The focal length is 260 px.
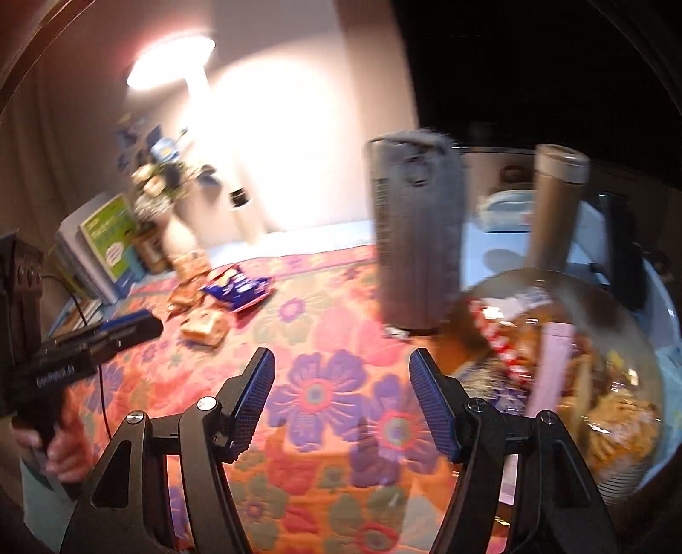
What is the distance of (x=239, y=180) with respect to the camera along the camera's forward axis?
466mm

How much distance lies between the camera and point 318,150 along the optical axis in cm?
46.9

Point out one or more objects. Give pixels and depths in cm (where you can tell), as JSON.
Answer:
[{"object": "blue packet", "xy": [237, 290], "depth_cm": 37.9}, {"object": "pink stick pack", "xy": [550, 367], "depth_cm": 13.9}, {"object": "glass bowl", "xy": [635, 477]}, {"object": "bun", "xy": [205, 326], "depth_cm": 33.7}]

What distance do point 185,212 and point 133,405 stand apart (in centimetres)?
49.6

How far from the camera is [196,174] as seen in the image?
491 mm

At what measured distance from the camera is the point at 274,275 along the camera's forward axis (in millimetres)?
439

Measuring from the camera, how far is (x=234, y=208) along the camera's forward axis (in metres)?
0.482

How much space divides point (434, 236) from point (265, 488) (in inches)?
10.99

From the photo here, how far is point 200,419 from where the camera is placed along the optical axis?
0.210 feet

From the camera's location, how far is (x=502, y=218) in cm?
40.4

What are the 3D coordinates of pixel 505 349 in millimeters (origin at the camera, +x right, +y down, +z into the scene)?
(135, 52, 177)

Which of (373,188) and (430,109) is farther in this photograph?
(430,109)

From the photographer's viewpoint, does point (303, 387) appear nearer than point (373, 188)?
No

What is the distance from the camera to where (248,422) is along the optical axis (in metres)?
0.079

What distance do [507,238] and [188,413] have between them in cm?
51.2

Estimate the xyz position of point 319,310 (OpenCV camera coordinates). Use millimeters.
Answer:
(-27, 35, 357)

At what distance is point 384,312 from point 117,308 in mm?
675

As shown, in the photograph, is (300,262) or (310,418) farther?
(300,262)
